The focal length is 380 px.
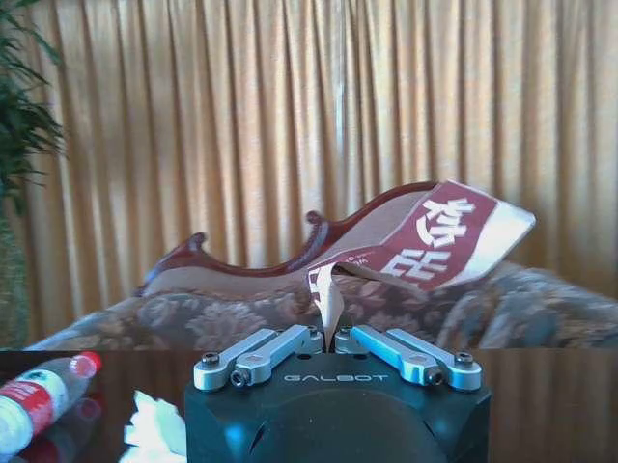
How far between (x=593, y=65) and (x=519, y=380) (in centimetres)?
239.6

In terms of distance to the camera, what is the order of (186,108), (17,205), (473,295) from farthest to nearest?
(186,108) → (17,205) → (473,295)

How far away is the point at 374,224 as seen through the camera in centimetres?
171.2

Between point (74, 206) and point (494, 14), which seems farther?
point (74, 206)

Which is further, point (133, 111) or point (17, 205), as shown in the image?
point (133, 111)

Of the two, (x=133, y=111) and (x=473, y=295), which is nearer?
(x=473, y=295)

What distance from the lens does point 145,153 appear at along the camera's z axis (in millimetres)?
2359

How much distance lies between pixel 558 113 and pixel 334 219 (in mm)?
1408

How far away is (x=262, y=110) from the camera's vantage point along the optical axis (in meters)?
2.258

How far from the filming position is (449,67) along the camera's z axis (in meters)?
2.174

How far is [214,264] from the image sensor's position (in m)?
1.831

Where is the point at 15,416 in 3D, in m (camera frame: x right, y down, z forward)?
(-0.282, 0.178, 0.365)

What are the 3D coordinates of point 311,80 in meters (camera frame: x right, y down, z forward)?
(0.035, -0.899, 2.204)

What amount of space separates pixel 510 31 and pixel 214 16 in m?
1.708

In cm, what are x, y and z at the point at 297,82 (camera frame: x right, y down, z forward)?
(-4.4, -89.5, 222.2)

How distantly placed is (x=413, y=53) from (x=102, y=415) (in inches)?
91.45

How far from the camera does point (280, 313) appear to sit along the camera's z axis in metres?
1.552

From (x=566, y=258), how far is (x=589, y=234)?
0.615 ft

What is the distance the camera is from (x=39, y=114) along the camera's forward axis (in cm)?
181.9

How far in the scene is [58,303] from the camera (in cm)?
249.6

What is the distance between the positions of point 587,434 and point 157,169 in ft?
7.896

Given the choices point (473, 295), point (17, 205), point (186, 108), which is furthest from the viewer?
point (186, 108)

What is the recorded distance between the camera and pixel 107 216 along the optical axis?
94.99 inches
